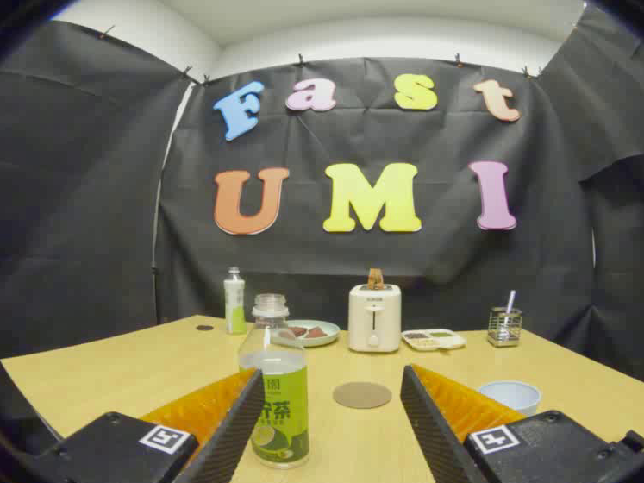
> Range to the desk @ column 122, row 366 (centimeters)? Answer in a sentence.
The camera sees the desk @ column 122, row 366 at a depth of 36.9 centimeters.
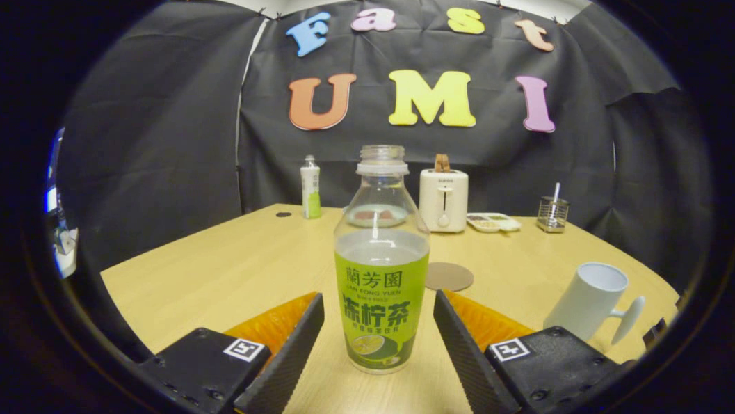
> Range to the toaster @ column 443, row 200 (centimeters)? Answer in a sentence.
The camera sees the toaster @ column 443, row 200 at a depth of 52.5 centimeters.
